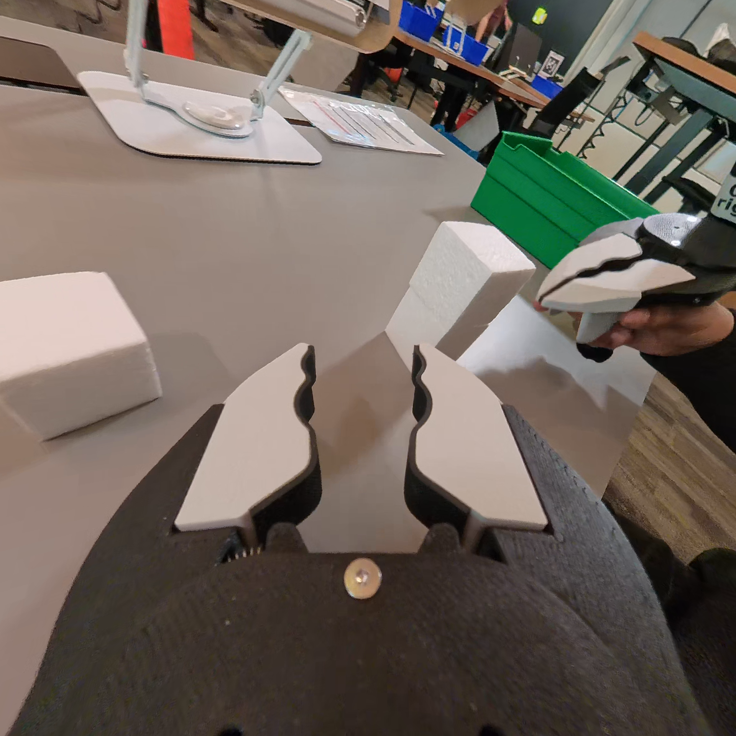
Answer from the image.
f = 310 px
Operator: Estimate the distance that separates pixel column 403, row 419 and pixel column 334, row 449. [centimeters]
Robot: approx 5.5 centimeters
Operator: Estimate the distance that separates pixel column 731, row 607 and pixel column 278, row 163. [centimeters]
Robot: approx 57.8 centimeters
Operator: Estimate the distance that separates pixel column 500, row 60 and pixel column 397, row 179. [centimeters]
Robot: approx 370.3 centimeters
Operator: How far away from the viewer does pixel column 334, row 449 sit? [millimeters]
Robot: Estimated at 183 millimeters.
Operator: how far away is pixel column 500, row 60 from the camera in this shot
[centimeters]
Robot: Maybe 286.6 centimeters.
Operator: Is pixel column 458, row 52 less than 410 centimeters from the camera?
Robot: Yep
